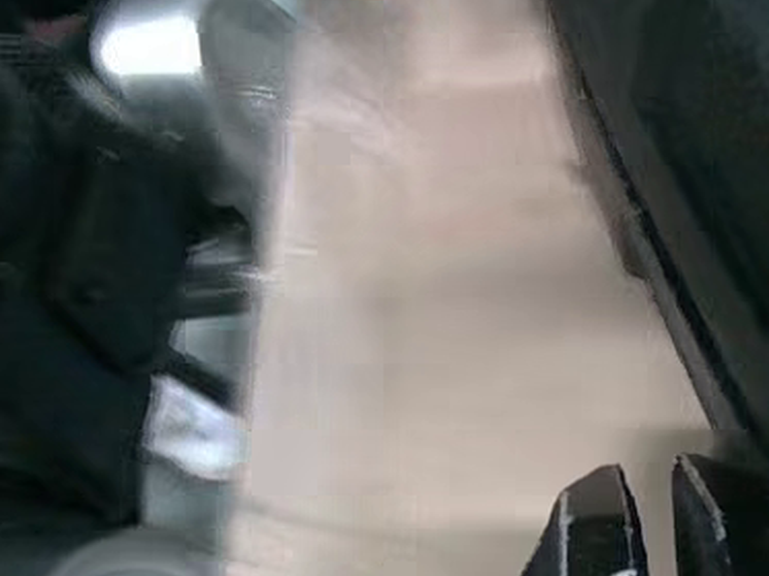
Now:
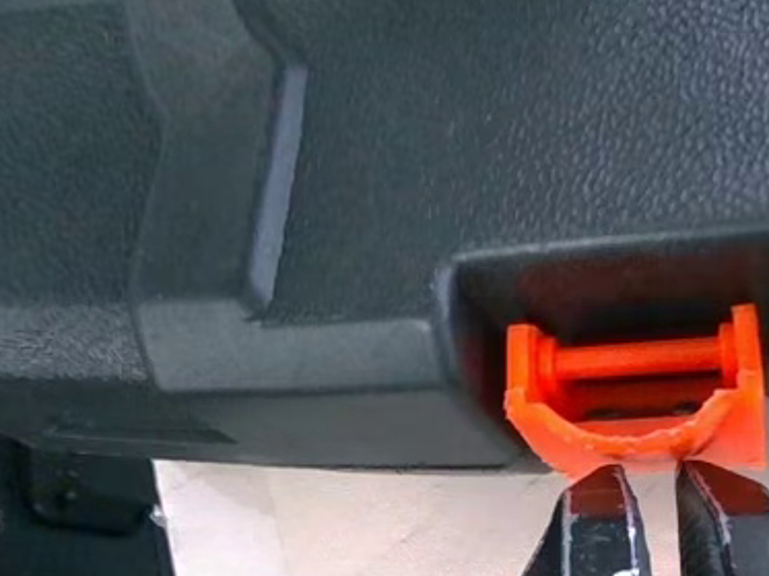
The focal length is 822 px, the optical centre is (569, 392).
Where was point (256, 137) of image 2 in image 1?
out of view
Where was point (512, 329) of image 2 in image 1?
moved
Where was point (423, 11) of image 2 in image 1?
out of view
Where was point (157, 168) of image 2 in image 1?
out of view
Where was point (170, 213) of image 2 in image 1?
out of view
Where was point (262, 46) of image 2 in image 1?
out of view
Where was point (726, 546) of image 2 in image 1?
on the gripper
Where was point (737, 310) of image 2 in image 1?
moved
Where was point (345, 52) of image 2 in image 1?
out of view
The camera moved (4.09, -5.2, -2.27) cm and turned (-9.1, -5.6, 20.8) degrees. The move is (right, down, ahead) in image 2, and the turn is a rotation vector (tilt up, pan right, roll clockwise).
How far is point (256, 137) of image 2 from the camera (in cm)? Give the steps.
In image 1: out of view, so can't triangulate
Depth ≈ 10.1 cm
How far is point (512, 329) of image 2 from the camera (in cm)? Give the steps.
In image 1: it moved, so can't triangulate
Depth ≈ 9.8 cm
